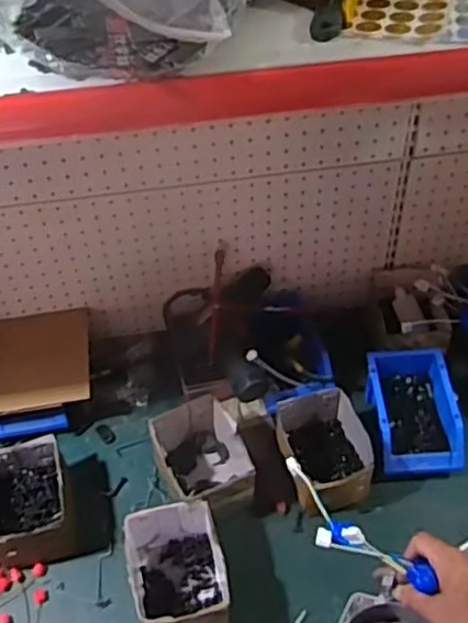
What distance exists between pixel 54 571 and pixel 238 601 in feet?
0.83

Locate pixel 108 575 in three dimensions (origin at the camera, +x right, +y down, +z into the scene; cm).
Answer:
(-16.8, 35.2, 92.8)

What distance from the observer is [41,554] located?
93.0cm

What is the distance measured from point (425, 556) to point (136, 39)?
1.772 ft

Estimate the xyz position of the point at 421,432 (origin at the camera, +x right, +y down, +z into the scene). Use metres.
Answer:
(0.280, 0.181, 1.036)

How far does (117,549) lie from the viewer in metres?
0.94

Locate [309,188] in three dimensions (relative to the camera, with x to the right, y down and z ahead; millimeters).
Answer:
(110, -180, 1017)

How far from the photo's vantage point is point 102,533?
0.96 metres

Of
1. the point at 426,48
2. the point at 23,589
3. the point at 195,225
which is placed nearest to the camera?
the point at 426,48

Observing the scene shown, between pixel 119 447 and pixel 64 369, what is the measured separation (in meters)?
0.15

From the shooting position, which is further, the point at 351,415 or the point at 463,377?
the point at 463,377

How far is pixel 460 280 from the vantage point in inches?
45.88

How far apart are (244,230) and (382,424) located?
35.5 centimetres

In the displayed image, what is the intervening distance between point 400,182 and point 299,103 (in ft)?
1.65

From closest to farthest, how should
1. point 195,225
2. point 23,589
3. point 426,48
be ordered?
1. point 426,48
2. point 23,589
3. point 195,225

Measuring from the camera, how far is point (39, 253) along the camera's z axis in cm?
104.5

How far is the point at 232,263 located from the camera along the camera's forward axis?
111.1cm

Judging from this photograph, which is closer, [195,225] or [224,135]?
[224,135]

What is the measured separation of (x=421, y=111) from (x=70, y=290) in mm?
595

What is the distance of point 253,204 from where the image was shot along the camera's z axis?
102.5cm

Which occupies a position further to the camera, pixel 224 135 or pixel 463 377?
pixel 463 377

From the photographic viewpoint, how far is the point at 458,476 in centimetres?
100.1

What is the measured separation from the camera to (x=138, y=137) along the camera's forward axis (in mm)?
936
